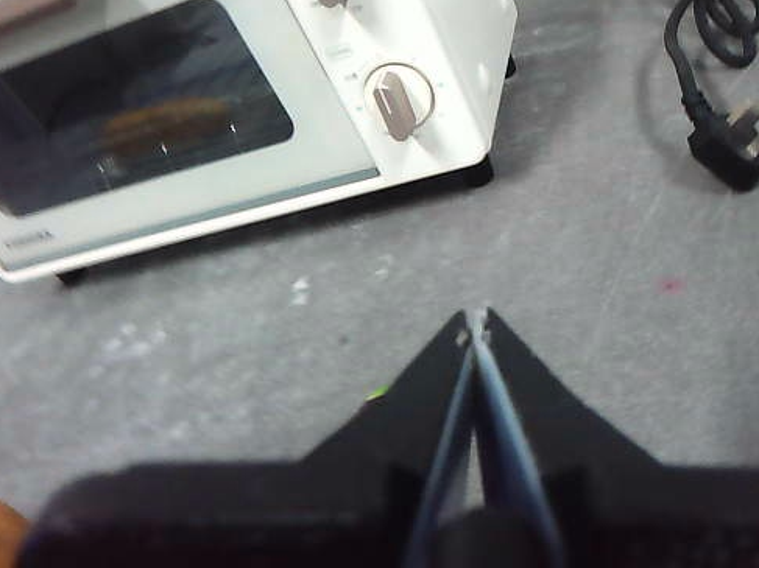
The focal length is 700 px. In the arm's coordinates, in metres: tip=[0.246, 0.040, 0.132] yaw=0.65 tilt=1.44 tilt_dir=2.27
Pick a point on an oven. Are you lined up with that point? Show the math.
Oven: at (231, 55)
Going straight down, the gripper lands: below the picture
Gap right in the picture ≈ -0.126 m
Gap up in the picture ≈ 0.244 m
Picture right, in the arm's axes = (cos(yaw), sin(yaw)) = (cos(0.65), sin(0.65)) = (0.796, 0.605)
Picture up, in the arm's axes = (-sin(yaw), cos(yaw)) = (-0.605, 0.796)
Move = gap right * picture right + gap up * picture up = -0.126 * (0.796, 0.605) + 0.244 * (-0.605, 0.796) = (-0.248, 0.118) m
New position = tip + move = (0.246, 0.040) + (-0.248, 0.118) = (-0.002, 0.158) m
Distance to move = sqrt((-0.248)^2 + 0.118^2) = 0.275 m
Lined up (within 0.02 m)? 0.275 >= 0.02, so no
